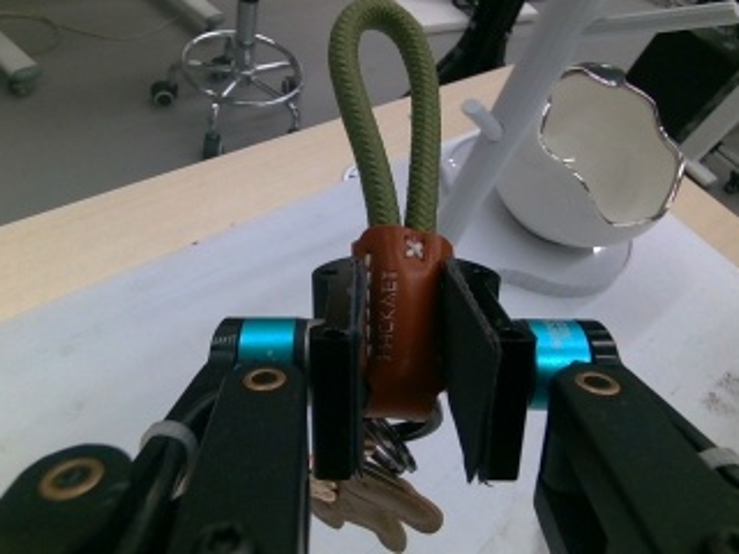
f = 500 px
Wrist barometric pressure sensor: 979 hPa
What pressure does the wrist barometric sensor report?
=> The wrist barometric sensor reports 979 hPa.
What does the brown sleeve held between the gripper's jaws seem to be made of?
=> Brown leather
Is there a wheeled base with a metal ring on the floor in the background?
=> Yes, there is a wheeled base with a metal ring on the floor.
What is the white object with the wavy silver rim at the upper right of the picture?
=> A bowl
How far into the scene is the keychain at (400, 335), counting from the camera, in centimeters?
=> That's 10.3 centimeters.
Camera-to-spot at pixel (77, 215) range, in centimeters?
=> Somewhere near 32.7 centimeters.
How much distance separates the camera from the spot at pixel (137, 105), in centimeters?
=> It's about 130.2 centimeters away.
